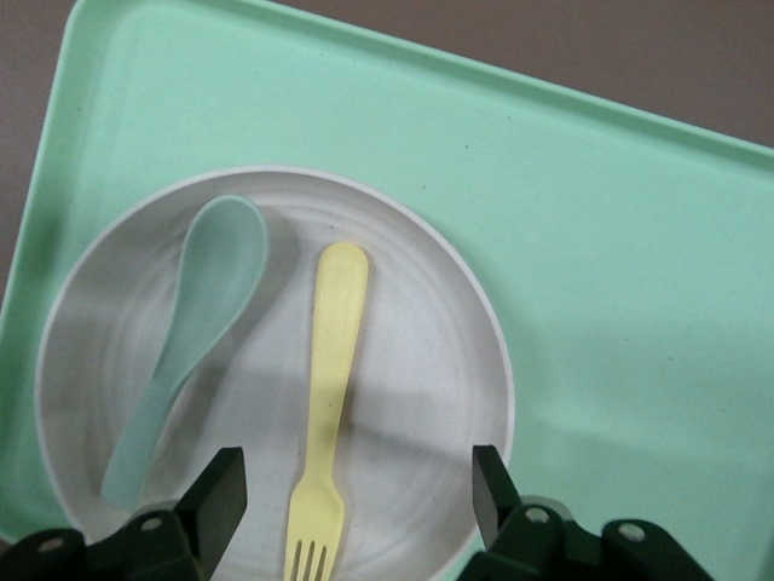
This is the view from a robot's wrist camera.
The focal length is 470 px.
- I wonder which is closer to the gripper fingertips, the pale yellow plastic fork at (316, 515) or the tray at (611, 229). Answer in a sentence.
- Pretty sure it's the pale yellow plastic fork.
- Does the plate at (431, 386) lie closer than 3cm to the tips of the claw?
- Nope
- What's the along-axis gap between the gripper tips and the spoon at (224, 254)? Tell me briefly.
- 4.0cm more.
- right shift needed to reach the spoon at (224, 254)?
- Nope
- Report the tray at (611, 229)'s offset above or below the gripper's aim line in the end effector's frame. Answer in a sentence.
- Go 8.2cm up.
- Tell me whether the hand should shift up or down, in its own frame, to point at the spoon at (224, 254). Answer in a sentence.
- The gripper should go up.
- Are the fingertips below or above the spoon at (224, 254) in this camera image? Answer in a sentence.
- The fingertips appear below the spoon at (224, 254) in the camera image.
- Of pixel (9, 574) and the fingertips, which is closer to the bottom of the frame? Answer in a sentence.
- Pixel (9, 574) is closer to the bottom edge than the fingertips.
